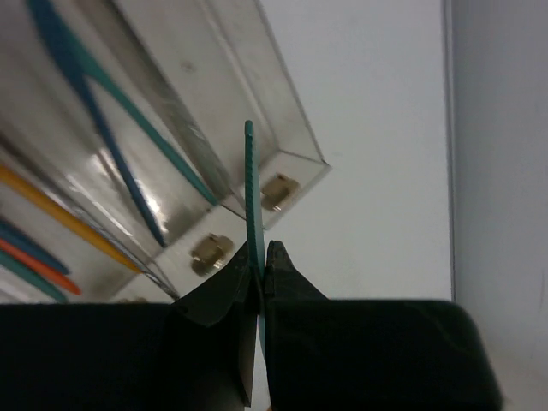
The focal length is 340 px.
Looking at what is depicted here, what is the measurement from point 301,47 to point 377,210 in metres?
0.245

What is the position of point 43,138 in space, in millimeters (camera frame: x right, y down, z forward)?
(-145, -45, 205)

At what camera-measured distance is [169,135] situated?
253 millimetres

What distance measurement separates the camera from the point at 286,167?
29.9 cm

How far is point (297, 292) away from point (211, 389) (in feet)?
0.103

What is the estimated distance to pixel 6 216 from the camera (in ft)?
0.678

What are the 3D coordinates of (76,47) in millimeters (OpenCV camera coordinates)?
(-121, -99, 200)

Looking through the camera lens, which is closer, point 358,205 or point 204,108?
point 204,108

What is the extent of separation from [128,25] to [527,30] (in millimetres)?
450

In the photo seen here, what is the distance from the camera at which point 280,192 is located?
281mm

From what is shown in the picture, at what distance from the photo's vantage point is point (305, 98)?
12.61 inches

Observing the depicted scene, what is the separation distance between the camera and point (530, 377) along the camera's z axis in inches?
31.98

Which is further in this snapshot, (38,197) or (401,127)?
(401,127)

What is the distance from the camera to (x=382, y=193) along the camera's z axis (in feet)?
1.484

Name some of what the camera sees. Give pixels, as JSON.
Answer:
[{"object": "teal-green utensil", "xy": [250, 180]}]

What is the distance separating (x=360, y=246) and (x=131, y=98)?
34.1 cm

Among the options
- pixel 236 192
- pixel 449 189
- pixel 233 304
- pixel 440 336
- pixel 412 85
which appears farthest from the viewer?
pixel 449 189

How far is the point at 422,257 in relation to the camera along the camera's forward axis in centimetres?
59.6
